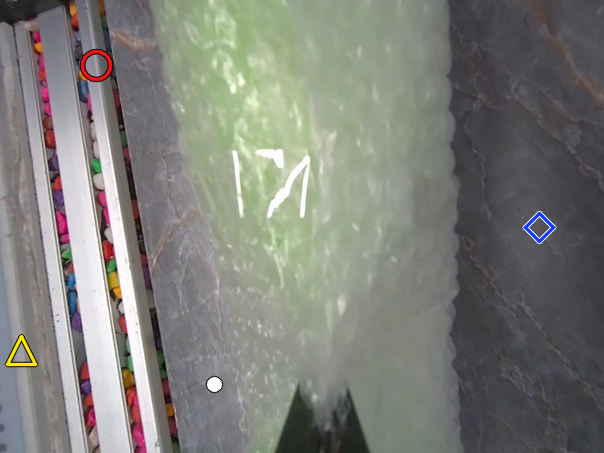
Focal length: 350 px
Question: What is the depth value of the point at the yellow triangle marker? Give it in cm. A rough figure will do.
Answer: 23

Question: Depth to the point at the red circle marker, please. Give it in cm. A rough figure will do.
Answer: 23

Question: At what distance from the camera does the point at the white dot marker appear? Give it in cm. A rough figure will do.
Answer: 20

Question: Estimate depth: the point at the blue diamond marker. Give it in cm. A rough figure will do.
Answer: 17

